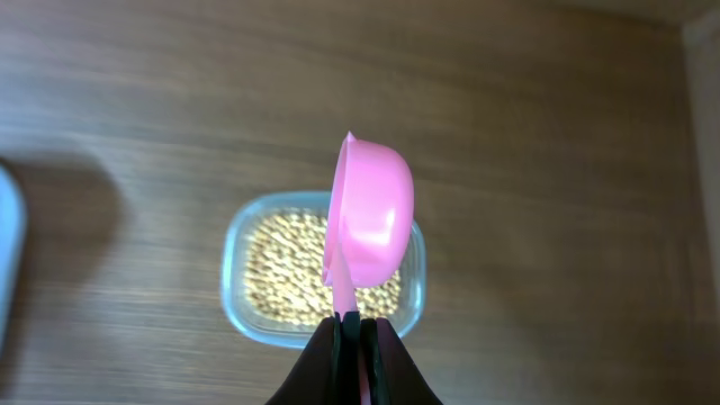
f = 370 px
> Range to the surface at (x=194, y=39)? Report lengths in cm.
The depth is 37.8 cm.
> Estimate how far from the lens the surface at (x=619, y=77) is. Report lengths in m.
Looks like 0.469 m.
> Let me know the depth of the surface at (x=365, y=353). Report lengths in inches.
Close to 3.3 in.
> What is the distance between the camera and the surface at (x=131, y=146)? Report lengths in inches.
Roughly 13.7 in from the viewpoint.
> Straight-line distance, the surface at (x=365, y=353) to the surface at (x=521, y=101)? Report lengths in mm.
About 432 mm.
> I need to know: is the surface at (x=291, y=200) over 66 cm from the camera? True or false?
false
